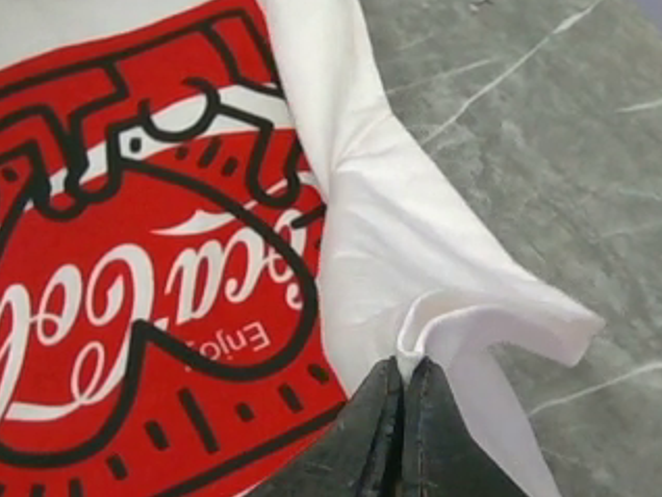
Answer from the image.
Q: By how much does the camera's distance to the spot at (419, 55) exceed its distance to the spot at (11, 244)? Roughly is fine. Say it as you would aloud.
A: six centimetres
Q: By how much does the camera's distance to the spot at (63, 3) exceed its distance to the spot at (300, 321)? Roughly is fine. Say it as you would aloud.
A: seven centimetres
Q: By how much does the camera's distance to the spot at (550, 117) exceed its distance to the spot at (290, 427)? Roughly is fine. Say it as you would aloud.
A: seven centimetres
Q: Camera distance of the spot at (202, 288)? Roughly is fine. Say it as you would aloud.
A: forty-two centimetres
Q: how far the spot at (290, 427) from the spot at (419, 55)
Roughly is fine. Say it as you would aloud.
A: twenty-three centimetres
